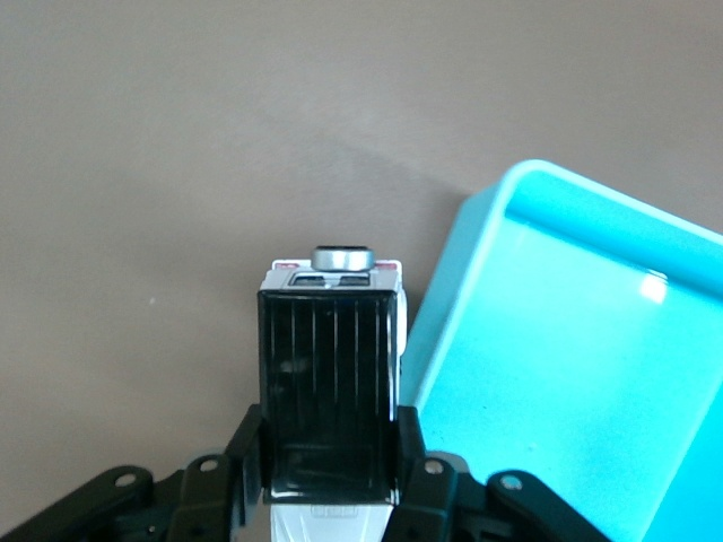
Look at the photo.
What depth does the camera see pixel (106, 204) at (metres)? Number only.
Answer:
0.283
Could you estimate how far pixel (273, 28) is from the camera (metres)? Number only.
Answer:
0.273
Please compare pixel (549, 115) and the white jeep toy at (332, 373) and say which is nearer to the camera.
Answer:
white jeep toy at (332, 373)
Can the camera see the bin right now?
Answer:
Yes.
